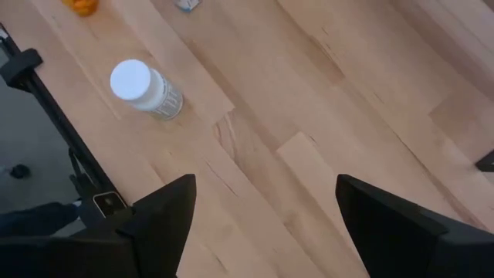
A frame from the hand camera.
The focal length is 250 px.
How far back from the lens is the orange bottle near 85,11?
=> Roughly 0.360 m
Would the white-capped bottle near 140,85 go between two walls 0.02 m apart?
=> No
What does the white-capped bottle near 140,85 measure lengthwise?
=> Roughly 0.095 m
